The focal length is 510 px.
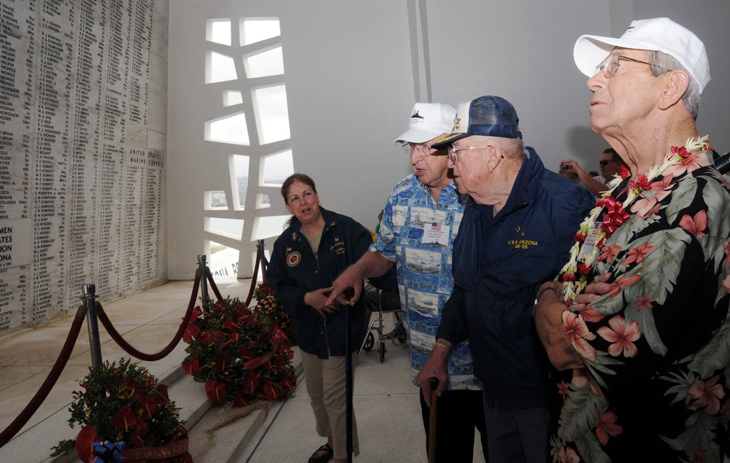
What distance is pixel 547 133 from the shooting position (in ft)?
21.0

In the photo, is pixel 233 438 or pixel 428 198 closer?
pixel 428 198

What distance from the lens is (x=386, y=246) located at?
249cm

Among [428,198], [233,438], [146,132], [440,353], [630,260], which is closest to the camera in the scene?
[630,260]

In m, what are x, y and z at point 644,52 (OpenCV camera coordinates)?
(0.64, -0.41, 1.16)

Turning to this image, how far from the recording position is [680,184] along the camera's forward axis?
1029 mm

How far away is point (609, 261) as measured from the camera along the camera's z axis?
1.10m

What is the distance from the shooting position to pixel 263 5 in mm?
8414

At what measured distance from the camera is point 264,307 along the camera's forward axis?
4.85m

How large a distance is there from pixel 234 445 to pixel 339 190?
541cm

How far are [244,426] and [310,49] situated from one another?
644 centimetres

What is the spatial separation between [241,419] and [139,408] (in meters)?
1.32

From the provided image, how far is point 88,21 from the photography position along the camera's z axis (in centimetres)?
622

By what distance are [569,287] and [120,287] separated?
283 inches

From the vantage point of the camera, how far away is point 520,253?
5.39 feet

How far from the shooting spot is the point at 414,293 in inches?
90.4

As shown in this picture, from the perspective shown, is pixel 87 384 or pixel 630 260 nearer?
pixel 630 260

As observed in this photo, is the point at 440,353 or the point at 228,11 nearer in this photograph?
the point at 440,353

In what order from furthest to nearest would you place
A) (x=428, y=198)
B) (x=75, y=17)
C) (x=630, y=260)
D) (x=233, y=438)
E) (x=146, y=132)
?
1. (x=146, y=132)
2. (x=75, y=17)
3. (x=233, y=438)
4. (x=428, y=198)
5. (x=630, y=260)

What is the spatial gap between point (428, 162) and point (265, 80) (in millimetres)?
6869

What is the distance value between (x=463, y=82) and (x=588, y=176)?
262 centimetres

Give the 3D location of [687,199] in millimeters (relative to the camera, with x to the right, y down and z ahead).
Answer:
(632, -63, 997)

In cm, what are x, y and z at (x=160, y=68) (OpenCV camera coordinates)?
(-326, -260, 814)
